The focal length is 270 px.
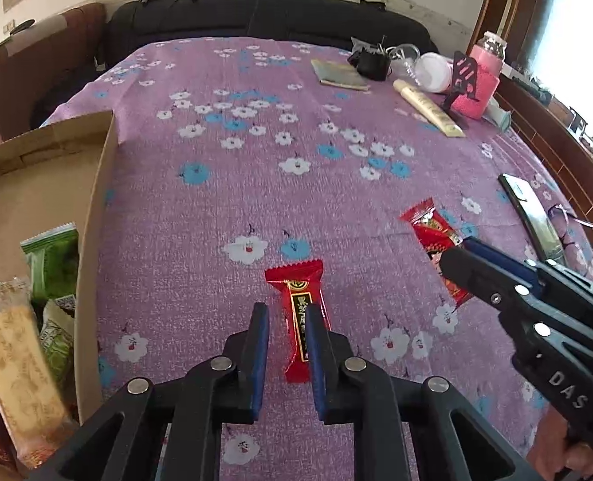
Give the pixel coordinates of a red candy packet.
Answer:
[300,316]

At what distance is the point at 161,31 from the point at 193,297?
4.842 ft

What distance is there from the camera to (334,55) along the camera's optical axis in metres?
0.468

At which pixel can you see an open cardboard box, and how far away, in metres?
(98, 218), 0.152 metres

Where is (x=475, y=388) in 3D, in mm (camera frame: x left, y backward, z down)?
(-124, -137, 101)

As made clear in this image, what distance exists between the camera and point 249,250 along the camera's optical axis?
0.176 metres

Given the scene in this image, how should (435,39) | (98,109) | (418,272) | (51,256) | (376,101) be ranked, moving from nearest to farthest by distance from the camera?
1. (51,256)
2. (418,272)
3. (98,109)
4. (376,101)
5. (435,39)

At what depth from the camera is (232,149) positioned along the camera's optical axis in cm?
23.5

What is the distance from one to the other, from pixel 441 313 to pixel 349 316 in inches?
2.81

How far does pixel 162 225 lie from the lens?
176 mm

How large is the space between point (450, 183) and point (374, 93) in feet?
0.687

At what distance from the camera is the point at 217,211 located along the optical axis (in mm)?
191

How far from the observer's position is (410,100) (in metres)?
0.369

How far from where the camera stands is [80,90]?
2.570 feet

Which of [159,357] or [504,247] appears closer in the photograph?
[159,357]

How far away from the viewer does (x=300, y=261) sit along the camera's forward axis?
17.8cm

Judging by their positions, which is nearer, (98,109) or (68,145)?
(68,145)

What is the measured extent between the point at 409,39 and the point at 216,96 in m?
1.421

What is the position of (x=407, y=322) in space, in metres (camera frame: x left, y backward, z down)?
(-0.073, -0.162, 0.053)
